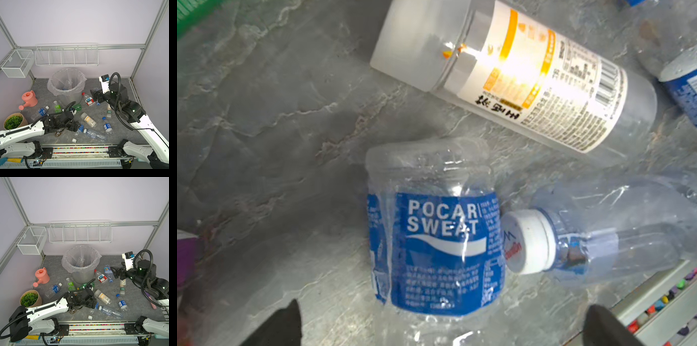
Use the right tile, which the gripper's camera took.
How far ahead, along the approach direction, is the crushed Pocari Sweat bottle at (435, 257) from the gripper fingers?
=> That'd be 1.7 inches.
